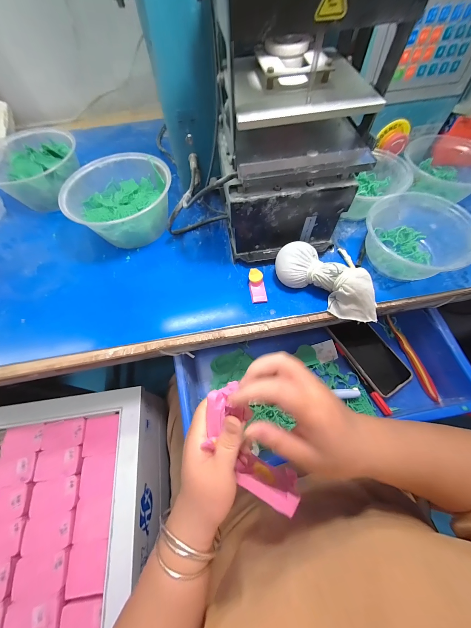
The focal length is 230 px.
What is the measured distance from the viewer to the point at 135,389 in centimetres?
42.9

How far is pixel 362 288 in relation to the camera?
283 millimetres

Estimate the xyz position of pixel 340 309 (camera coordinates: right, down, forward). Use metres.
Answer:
(0.142, -0.006, 0.307)

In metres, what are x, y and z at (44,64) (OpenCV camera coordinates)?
(-0.451, -0.590, 0.535)

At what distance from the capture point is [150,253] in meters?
0.38

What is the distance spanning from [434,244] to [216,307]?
33.8cm

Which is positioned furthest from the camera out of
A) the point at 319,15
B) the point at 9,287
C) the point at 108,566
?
the point at 9,287

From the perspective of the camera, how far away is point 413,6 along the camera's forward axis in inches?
6.30

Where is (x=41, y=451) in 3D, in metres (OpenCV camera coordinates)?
(-0.347, 0.246, 0.406)

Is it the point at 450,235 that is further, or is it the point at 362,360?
the point at 362,360

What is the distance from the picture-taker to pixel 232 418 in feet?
0.64

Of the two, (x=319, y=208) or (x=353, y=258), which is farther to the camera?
(x=353, y=258)

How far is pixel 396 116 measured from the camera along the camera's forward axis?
13.90 inches

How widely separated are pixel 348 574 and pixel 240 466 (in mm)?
114

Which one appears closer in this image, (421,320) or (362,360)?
(421,320)

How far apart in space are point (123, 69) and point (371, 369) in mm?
871

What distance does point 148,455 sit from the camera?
426 millimetres

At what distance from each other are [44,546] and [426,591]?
48.8cm

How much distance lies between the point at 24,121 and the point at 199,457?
0.92 metres

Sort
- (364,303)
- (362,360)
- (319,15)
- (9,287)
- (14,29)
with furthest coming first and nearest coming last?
(14,29) > (362,360) > (9,287) > (364,303) > (319,15)

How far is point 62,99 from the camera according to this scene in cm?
57.9

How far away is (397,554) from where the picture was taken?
0.591 ft

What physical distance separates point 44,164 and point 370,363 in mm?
705
